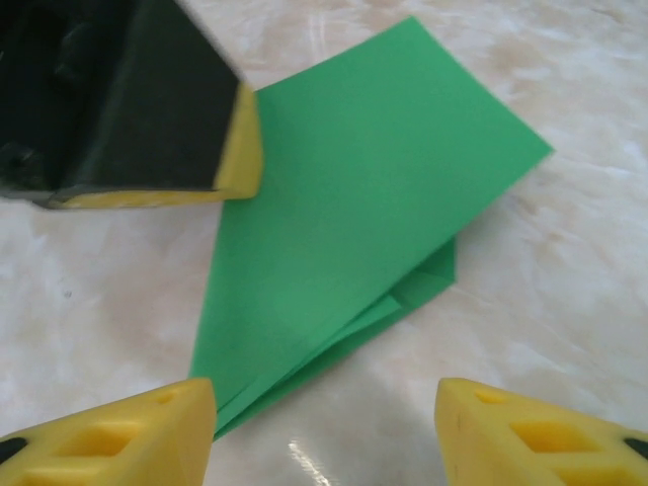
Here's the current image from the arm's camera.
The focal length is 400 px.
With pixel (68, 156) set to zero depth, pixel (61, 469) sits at -2.9 cm.
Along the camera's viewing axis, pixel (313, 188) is 15.5 cm out.
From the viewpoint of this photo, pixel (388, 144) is 16.1 cm away.
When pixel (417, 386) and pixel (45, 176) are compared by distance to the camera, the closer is pixel (45, 176).
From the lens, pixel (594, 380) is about 15.7 cm away.
